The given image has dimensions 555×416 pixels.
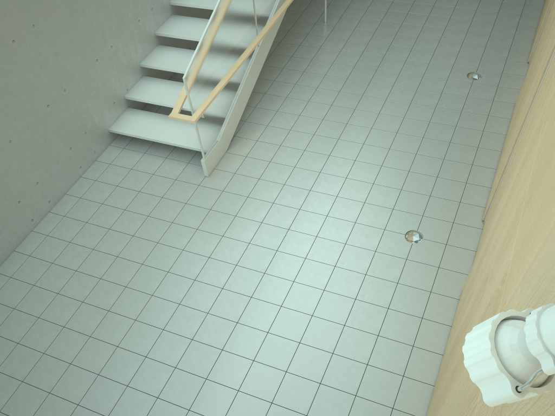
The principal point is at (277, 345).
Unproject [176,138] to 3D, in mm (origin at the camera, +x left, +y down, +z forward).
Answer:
(1246, -2572, 5707)

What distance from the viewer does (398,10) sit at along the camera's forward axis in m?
7.21

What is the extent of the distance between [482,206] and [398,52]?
3.20m

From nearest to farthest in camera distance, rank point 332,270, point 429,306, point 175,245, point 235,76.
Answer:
1. point 429,306
2. point 332,270
3. point 175,245
4. point 235,76

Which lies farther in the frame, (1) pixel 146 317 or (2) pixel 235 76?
(2) pixel 235 76

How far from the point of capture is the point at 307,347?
4221 millimetres

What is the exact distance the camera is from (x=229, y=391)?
13.3 ft

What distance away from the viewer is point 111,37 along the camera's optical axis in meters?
5.54

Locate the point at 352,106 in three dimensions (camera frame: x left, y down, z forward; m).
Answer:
(-0.98, -3.13, 6.03)

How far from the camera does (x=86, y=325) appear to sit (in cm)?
456

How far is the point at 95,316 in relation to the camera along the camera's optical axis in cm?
460

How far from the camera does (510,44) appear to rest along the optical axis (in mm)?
6465

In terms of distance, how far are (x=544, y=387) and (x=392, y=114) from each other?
620 centimetres

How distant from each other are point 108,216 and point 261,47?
2.89 metres

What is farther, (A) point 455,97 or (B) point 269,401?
(A) point 455,97

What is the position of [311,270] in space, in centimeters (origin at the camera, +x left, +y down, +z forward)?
(-34, -76, 468)

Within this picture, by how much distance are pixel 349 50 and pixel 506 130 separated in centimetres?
270

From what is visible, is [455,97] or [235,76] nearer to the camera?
[235,76]

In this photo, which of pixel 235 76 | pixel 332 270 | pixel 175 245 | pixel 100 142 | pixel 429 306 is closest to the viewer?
pixel 429 306

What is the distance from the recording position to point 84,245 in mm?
5131

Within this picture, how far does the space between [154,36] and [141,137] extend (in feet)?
5.19

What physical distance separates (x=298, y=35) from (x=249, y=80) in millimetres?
2057

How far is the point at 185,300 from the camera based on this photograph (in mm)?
4616
